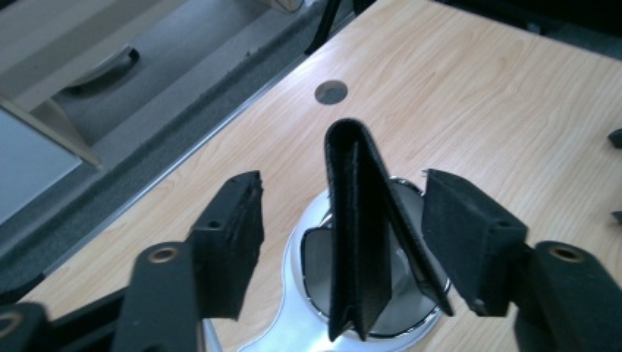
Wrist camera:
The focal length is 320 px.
In camera coordinates, the surface at (197, 93) has a depth of 1403 mm.
When the surface at (279, 99) and the surface at (581, 153) are compared by camera distance, the farther is the surface at (279, 99).
In the comparison between the surface at (467, 87) and the surface at (56, 250), the closer to the camera is the surface at (467, 87).
The vector from the surface at (56, 250) to the surface at (197, 93) has a length of 816 mm.
From where the picture was taken, the surface at (140, 56) is about 1622 mm away.
The depth of the surface at (600, 156) is 344 mm.
